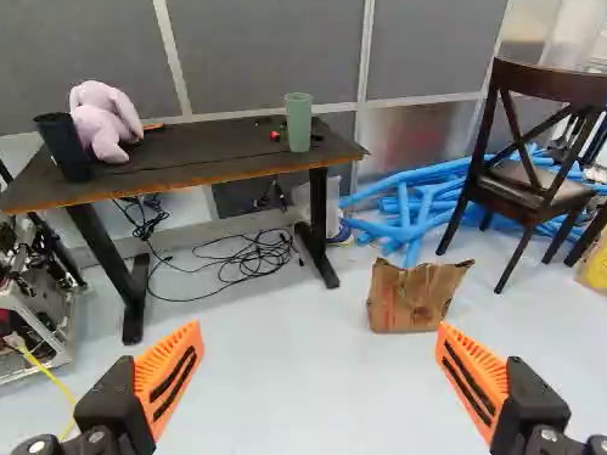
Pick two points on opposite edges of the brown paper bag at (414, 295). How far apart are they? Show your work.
True span: about 34.0 cm
Opposite edges: (368, 295), (453, 296)
Span in the image = sqrt((453 - 368)^2 + (296 - 295)^2) = 85 px
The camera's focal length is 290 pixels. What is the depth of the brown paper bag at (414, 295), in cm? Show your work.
Depth = focal length * true span / span in the image = 290 * 34.0 / 85 = 116.0 cm
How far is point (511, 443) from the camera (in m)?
0.112
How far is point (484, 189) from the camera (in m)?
1.303
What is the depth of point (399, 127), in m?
1.712
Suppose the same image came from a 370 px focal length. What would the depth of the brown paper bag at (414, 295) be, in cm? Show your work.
Depth = focal length * true span / span in the image = 370 * 34.0 / 85 = 148.0 cm
